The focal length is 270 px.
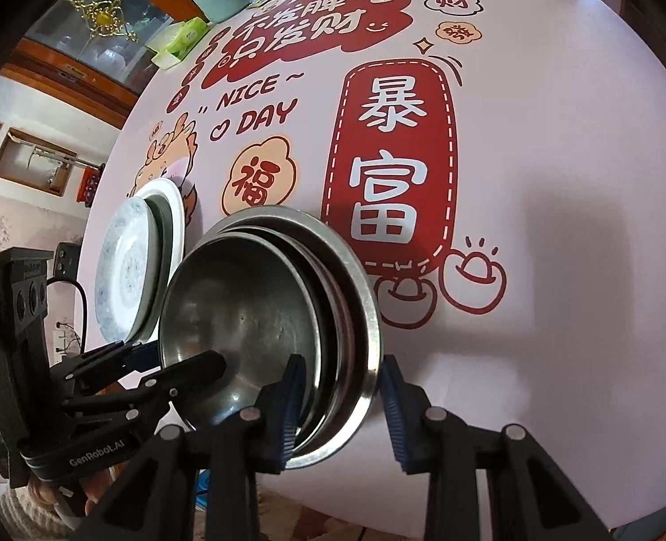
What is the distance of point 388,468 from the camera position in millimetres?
144

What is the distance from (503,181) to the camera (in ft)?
0.491

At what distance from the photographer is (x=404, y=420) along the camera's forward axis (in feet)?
0.242

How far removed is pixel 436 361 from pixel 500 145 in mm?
157

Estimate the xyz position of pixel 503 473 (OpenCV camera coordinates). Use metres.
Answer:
(0.048, 0.056, 0.049)

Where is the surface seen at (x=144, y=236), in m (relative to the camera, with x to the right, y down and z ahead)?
(-0.221, -0.044, 0.264)

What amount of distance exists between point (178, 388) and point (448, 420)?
13.0cm

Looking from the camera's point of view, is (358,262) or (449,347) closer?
(358,262)

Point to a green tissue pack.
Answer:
(184,39)

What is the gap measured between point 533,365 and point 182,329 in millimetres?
216

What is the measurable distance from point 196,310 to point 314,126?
0.176m

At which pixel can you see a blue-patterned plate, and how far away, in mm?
[126, 260], 278 mm

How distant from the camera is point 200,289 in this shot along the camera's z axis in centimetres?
14.5

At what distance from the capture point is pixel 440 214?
0.163 meters

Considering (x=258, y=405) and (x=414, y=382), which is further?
(x=414, y=382)

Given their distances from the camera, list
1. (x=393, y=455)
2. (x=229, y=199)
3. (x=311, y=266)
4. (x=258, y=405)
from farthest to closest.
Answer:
(x=229, y=199), (x=393, y=455), (x=311, y=266), (x=258, y=405)

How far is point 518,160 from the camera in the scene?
0.147m

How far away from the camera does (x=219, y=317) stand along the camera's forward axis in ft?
0.480

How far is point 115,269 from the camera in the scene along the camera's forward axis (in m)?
0.287
